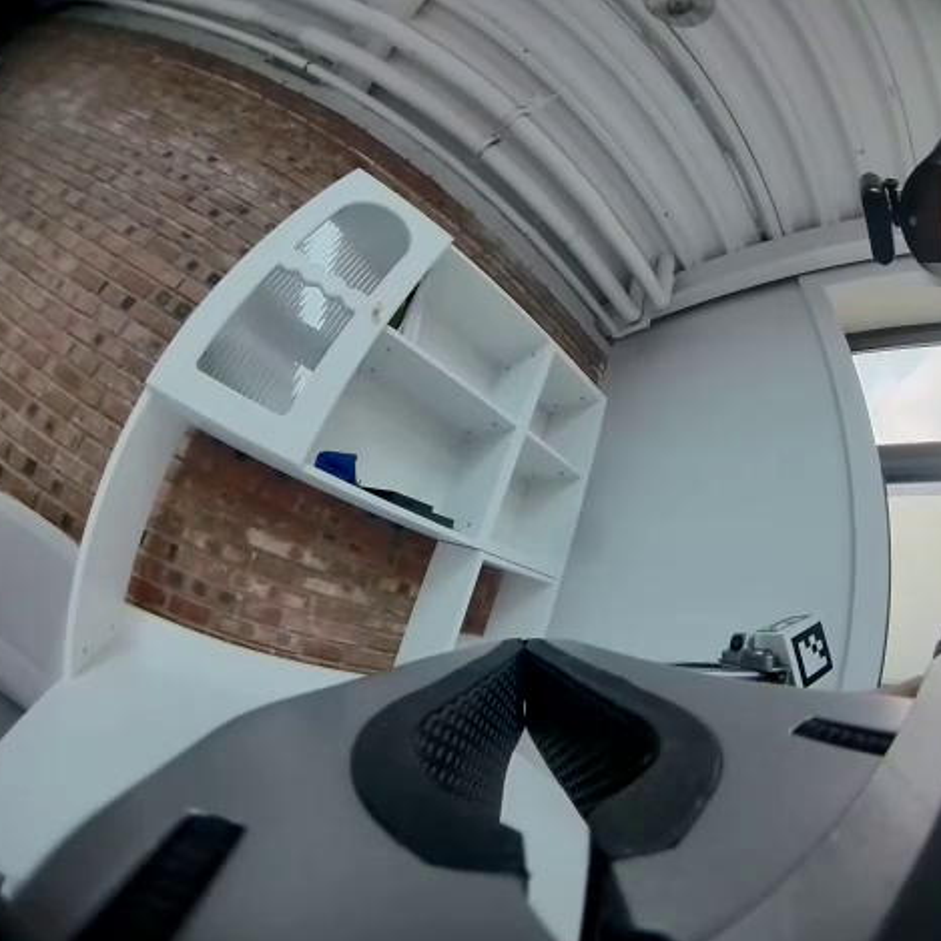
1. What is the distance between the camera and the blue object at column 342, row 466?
~50.6 centimeters
